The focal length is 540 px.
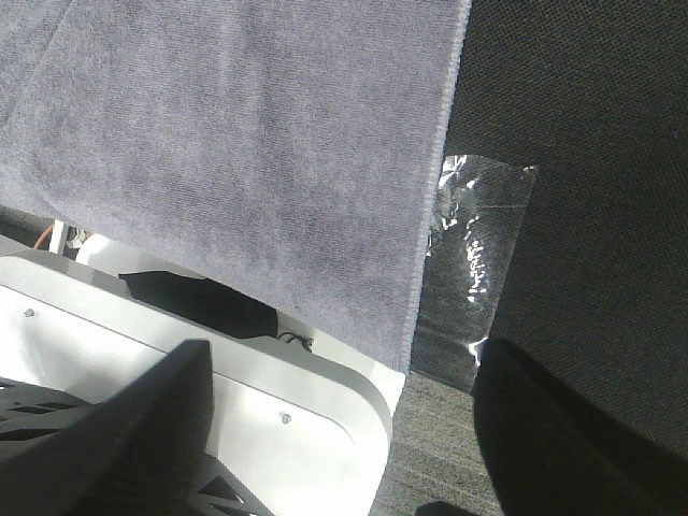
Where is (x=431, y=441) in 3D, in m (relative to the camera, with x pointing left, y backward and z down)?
(-0.196, -1.213, 0.453)

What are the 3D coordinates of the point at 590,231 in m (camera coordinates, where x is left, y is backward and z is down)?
(-0.123, -0.270, -0.004)

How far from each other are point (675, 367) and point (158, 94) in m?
0.305

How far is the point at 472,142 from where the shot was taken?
273mm

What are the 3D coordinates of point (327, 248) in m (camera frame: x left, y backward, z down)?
(0.009, -0.291, 0.005)

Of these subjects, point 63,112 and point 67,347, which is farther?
point 67,347

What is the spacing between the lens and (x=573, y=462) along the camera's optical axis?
7.7 centimetres

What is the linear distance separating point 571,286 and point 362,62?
0.511 feet

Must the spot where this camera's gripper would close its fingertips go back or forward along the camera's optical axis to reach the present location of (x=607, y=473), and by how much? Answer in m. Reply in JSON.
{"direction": "back", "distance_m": 0.051}

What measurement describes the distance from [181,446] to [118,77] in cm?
25.7

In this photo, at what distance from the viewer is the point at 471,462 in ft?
3.955

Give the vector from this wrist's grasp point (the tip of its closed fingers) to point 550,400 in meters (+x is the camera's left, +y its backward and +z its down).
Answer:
(-0.034, 0.031, -0.005)

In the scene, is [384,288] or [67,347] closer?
[384,288]

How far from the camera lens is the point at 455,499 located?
1230 mm

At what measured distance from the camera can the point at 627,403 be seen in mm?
279

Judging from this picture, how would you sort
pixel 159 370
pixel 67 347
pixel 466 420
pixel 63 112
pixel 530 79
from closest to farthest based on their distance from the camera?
pixel 159 370, pixel 530 79, pixel 63 112, pixel 67 347, pixel 466 420

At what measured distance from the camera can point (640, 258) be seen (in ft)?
0.877

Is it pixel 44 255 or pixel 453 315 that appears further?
pixel 44 255

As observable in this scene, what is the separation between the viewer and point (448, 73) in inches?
10.54

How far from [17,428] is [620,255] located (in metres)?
0.420

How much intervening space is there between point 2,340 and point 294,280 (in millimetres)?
435

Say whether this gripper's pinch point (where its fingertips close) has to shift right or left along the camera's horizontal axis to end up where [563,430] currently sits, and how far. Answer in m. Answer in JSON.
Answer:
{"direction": "right", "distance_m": 0.033}

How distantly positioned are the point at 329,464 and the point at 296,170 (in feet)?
1.140

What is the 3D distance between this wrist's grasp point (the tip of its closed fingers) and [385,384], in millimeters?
518

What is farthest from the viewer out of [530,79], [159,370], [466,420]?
[466,420]

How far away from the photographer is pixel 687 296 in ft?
0.872

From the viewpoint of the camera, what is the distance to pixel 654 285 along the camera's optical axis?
0.879 ft
